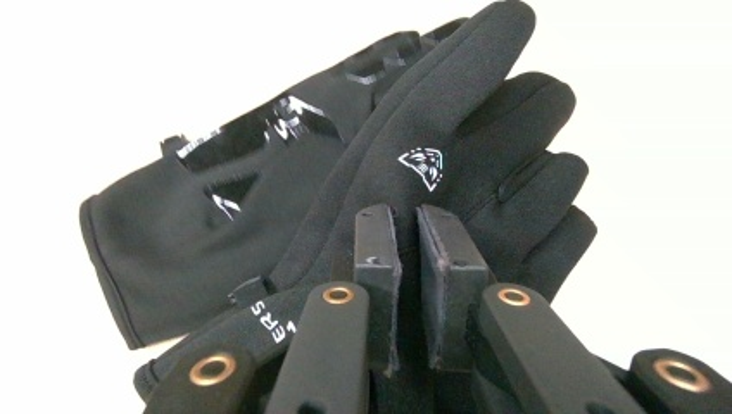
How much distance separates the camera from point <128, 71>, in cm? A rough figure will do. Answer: 23 cm
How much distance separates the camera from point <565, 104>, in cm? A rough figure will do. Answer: 14 cm
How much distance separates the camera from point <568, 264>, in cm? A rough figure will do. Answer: 12 cm
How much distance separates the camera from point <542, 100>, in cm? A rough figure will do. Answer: 14 cm
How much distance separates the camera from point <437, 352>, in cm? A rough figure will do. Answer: 8 cm
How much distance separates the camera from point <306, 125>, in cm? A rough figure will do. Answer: 19 cm
